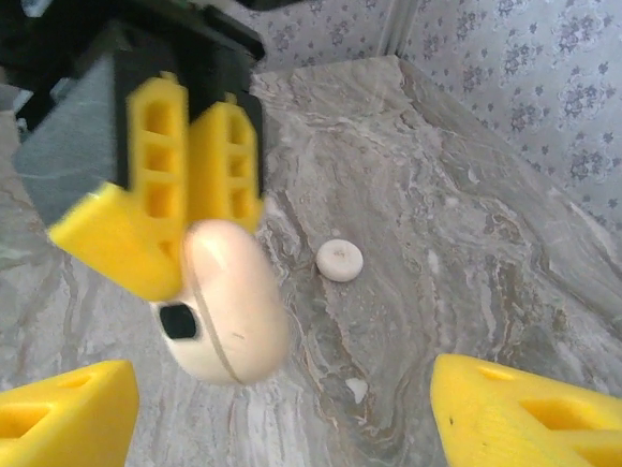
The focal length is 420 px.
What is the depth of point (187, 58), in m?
0.146
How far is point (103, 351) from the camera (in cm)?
36.8
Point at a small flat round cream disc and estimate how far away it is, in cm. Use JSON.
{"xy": [341, 259], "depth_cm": 43.9}
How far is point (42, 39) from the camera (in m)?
0.116
